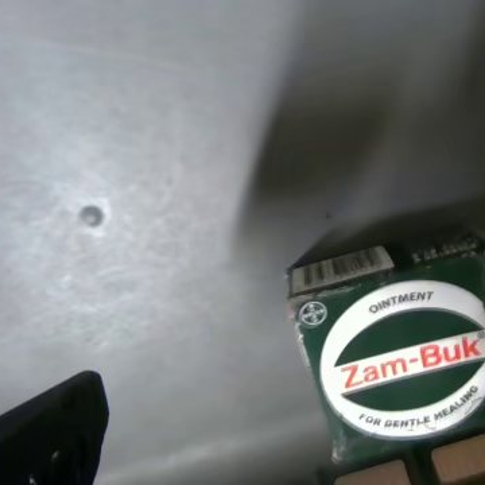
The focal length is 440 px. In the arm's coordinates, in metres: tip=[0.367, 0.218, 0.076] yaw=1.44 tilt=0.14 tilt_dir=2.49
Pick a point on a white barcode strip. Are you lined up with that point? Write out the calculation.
White barcode strip: pixel (353, 264)
Where the gripper would land: (296, 324)
Offset right in the picture ~ 0.017 m
Offset up in the picture ~ 0.013 m
Picture right, in the arm's axes = (cos(yaw), sin(yaw)) = (cos(1.44), sin(1.44)) = (0.130, 0.991)
Picture up, in the arm's axes = (-sin(yaw), cos(yaw)) = (-0.991, 0.130)
Move = offset right * picture right + offset up * picture up = 0.017 * (0.130, 0.991) + 0.013 * (-0.991, 0.130) = (-0.011, 0.019) m
Goal = tip + move = (0.367, 0.218) + (-0.011, 0.019) = (0.356, 0.237) m
Length of the move = sqrt((-0.011)**2 + 0.019**2) = 0.022 m
Lined up (within 0.02 m)? 0.022 >= 0.02, so no
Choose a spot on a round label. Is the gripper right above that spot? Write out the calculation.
Round label: pixel (410, 361)
Where the gripper would land: (296, 324)
Offset right in the picture ~ 0.034 m
Offset up in the picture ~ -0.014 m
Picture right, in the arm's axes = (cos(yaw), sin(yaw)) = (cos(1.44), sin(1.44)) = (0.130, 0.991)
Picture up, in the arm's axes = (-sin(yaw), cos(yaw)) = (-0.991, 0.130)
Move = offset right * picture right + offset up * picture up = 0.034 * (0.130, 0.991) + (-0.014) * (-0.991, 0.130) = (0.018, 0.032) m
Goal = tip + move = (0.367, 0.218) + (0.018, 0.032) = (0.385, 0.250) m
Length of the move = sqrt(0.018**2 + 0.032**2) = 0.037 m
Lined up (within 0.02 m)? 0.037 >= 0.02, so no
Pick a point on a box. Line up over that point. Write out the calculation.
Box: pixel (402, 315)
Where the gripper would land: (296, 324)
Offset right in the picture ~ 0.031 m
Offset up in the picture ~ 0.002 m
Picture right, in the arm's axes = (cos(yaw), sin(yaw)) = (cos(1.44), sin(1.44)) = (0.130, 0.991)
Picture up, in the arm's axes = (-sin(yaw), cos(yaw)) = (-0.991, 0.130)
Move = offset right * picture right + offset up * picture up = 0.031 * (0.130, 0.991) + 0.002 * (-0.991, 0.130) = (0.002, 0.031) m
Goal = tip + move = (0.367, 0.218) + (0.002, 0.031) = (0.369, 0.249) m
Length of the move = sqrt(0.002**2 + 0.031**2) = 0.031 m
Lined up to begin with (within 0.02 m)? 0.031 >= 0.02, so no
